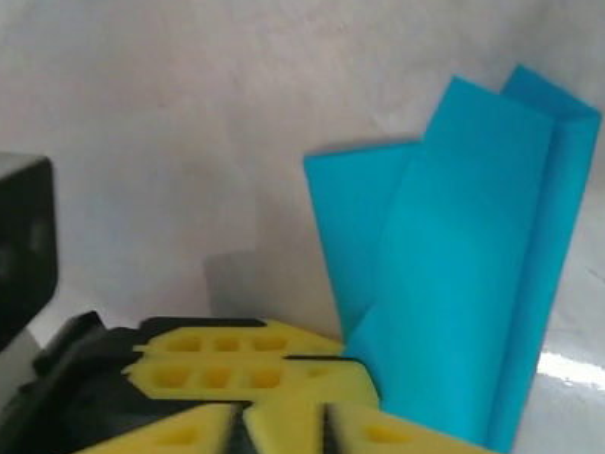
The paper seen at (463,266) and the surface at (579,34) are 5.1 centimetres apart.
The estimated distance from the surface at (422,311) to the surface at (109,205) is 14.6 centimetres.
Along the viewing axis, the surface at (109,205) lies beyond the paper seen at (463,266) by 10.6 centimetres.
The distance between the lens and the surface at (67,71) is 22.7 centimetres.
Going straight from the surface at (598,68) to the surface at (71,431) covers 14.2 centimetres.
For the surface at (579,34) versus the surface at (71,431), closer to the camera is the surface at (579,34).
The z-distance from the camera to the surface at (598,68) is 11.2 centimetres.
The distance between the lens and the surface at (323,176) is 16.0 centimetres.
